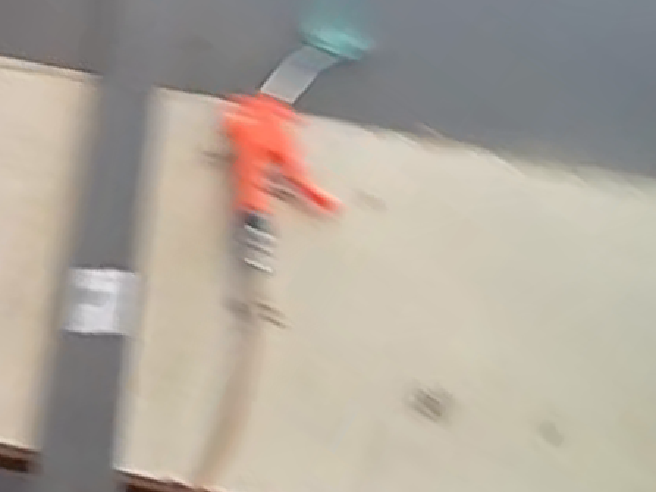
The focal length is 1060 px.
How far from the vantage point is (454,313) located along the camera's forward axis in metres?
0.858

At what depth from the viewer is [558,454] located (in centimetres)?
79.6

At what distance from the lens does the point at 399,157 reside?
97.4 cm

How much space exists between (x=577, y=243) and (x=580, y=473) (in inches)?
7.96

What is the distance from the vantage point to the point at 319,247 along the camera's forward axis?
0.900 m

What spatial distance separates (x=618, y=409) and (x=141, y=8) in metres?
0.601

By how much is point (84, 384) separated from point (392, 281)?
0.846ft

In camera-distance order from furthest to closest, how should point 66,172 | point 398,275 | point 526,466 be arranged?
point 66,172
point 398,275
point 526,466

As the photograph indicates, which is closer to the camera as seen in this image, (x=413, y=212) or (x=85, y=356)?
(x=85, y=356)

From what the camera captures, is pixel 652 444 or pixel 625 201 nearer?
pixel 652 444

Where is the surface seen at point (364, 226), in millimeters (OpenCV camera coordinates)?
(32, -17, 915)

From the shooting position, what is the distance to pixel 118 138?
0.980 metres

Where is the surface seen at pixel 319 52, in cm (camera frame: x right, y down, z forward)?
(-0.9, -19.5, 105.2)

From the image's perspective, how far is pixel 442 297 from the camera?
869 mm

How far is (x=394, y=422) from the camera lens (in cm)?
82.6

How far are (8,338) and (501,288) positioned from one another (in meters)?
0.401

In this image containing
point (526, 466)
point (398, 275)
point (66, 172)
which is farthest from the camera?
point (66, 172)

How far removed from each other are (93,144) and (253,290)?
0.752ft

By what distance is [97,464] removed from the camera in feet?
2.563

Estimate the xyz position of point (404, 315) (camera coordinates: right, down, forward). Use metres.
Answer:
(0.062, 0.055, 0.861)

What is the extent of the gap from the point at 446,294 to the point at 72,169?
366 millimetres

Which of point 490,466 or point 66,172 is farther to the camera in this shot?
point 66,172

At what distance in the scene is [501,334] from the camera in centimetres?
84.2
